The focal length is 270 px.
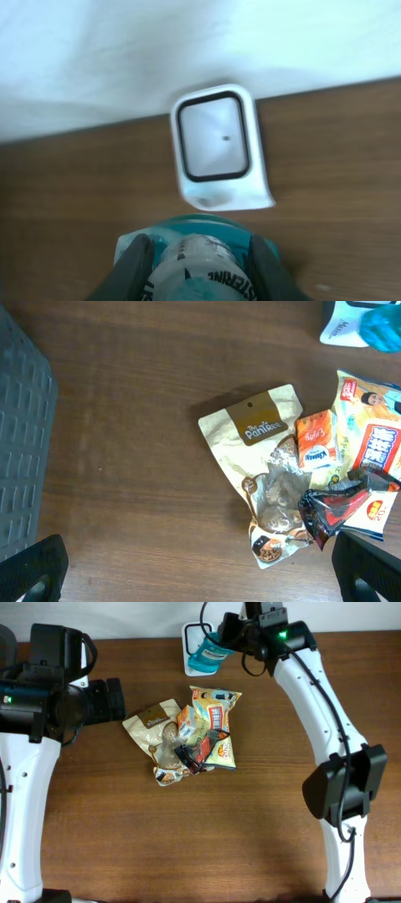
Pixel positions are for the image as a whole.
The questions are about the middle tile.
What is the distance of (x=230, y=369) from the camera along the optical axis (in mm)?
414

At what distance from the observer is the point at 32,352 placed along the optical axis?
1.039ft

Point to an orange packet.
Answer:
[317, 441]

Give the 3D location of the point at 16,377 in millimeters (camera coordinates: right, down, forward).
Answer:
(-196, -79, 288)

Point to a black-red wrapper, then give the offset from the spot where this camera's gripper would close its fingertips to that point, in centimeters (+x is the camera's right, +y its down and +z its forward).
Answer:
(335,509), offset (17.2, 4.0, 24.8)

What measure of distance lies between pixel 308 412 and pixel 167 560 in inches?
11.85

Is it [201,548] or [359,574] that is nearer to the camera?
[359,574]

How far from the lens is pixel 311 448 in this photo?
358 mm

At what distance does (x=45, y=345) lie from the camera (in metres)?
0.408

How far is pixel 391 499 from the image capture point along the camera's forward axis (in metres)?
0.358

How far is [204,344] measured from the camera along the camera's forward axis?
1.367 feet

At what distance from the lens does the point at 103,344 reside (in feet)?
1.350

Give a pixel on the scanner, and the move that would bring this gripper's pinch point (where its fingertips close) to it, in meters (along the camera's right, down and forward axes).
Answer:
[342,325], offset (0.201, -0.212, 0.285)

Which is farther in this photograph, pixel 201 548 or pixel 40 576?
pixel 201 548

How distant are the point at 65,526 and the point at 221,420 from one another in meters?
0.266

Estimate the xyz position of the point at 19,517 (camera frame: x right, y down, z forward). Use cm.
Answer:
(-21.8, 7.9, 32.5)

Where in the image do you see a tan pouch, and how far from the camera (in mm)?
[255,426], 371 mm

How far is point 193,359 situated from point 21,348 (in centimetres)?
22.3

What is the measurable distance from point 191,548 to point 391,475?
28.4 cm

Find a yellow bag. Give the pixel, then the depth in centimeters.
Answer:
(376, 426), 35.4 centimeters

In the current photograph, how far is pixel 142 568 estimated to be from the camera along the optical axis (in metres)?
0.382

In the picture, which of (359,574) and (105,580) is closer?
(359,574)
